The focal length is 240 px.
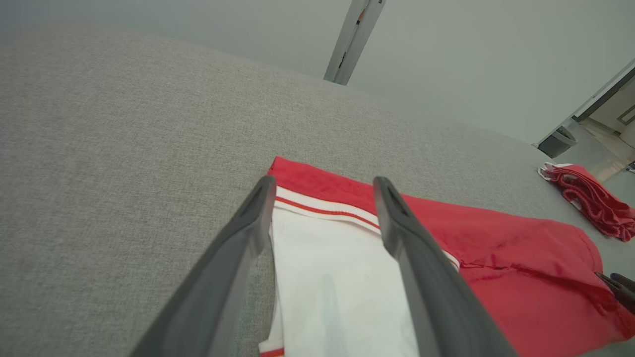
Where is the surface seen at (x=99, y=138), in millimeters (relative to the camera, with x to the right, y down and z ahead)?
(-177, -26, 188)

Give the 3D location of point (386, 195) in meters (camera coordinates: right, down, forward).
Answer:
(0.026, 0.009, 0.093)

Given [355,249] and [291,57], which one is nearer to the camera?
[355,249]

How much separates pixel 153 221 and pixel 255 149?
10.3 centimetres

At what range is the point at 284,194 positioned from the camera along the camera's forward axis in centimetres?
19.3

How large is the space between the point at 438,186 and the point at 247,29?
1.844 ft

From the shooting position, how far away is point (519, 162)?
1.438ft

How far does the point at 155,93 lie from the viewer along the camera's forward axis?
24.1 cm

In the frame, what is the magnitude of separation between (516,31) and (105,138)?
96.0cm

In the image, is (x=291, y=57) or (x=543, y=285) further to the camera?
(x=291, y=57)

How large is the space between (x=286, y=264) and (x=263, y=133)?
13.8 centimetres

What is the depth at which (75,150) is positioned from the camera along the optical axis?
0.17 metres

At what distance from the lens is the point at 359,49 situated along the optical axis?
25.74 inches

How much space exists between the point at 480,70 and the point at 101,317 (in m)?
0.97

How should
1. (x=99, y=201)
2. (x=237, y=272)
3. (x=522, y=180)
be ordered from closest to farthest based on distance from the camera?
(x=237, y=272) → (x=99, y=201) → (x=522, y=180)

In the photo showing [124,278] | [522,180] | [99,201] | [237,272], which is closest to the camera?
[237,272]

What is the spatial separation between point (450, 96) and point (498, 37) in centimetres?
20.1

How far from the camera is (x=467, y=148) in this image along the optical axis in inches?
15.50

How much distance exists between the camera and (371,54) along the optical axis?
66.9cm

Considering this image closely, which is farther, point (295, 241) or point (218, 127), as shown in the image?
point (218, 127)

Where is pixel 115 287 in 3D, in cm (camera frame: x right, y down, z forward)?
(-11.7, 6.8, 13.3)

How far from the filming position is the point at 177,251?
0.16 metres

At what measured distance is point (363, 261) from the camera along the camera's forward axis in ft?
0.61
